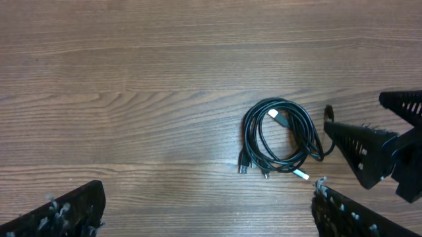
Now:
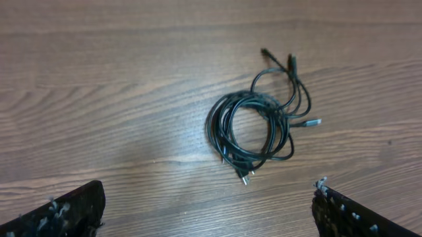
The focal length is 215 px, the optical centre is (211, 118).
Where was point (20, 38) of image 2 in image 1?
[119, 52]
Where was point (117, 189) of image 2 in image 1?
[180, 182]
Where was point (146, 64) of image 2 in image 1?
[213, 76]
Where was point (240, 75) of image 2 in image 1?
[298, 90]
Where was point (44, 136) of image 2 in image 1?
[128, 130]
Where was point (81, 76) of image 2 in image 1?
[160, 83]
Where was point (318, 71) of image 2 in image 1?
[381, 90]
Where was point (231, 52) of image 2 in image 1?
[290, 68]
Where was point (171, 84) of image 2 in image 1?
[233, 94]
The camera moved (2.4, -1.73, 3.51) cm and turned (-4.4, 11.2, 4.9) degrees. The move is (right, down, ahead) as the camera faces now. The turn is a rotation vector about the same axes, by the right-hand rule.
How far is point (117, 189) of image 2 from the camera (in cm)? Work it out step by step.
In image 1: (180, 182)
Lens distortion: small
Without the rotation = (180, 182) rotated by (4.4, -11.2, -4.9) degrees = (142, 171)
Shift in x = 142 − 117 = 25 px
Pixels from centre = 142 − 211 = -69 px
Depth = (focal length × move right − pixels from centre × move ahead) ÷ shift = (215 × 2.4 − (-69) × 3.51) ÷ 25 = (516 − (-242.19)) ÷ 25 = 758.19 ÷ 25 = 30.3 cm
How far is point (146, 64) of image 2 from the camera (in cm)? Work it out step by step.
In image 1: (213, 76)
Lens distortion: small
Without the rotation = (213, 76) rotated by (4.4, -11.2, -4.9) degrees = (166, 59)
Shift in x = 166 − 146 = 20 px
Pixels from centre = 166 − 211 = -45 px
Depth = (focal length × move right − pixels from centre × move ahead) ÷ shift = (215 × 2.4 − (-45) × 3.51) ÷ 20 = (516 − (-157.95)) ÷ 20 = 673.95 ÷ 20 = 33.7 cm
